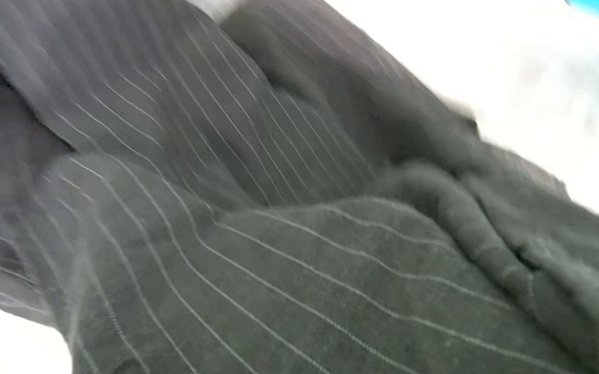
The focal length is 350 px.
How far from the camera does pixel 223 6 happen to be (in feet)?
0.979

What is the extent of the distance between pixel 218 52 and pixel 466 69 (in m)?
0.283

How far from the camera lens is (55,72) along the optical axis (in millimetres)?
219

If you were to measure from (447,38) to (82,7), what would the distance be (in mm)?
351

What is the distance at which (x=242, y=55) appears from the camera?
286 mm

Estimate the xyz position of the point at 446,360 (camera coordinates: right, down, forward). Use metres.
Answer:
(0.047, 0.052, 0.116)

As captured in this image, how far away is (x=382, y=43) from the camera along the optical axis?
358 millimetres

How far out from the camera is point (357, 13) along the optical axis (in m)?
0.349

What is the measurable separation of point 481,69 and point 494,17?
68 mm

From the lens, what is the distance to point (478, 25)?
41.0 centimetres

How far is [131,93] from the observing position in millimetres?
242

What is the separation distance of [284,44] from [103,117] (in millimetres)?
159

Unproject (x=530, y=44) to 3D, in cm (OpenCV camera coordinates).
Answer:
(28.9, -16.8, 44.2)

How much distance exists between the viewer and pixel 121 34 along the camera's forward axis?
243 millimetres

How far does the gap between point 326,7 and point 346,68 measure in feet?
0.202

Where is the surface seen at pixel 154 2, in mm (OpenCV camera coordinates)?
(-107, -127, 255)

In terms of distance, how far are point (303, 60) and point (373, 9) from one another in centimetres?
10.5

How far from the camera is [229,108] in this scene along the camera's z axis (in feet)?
0.898
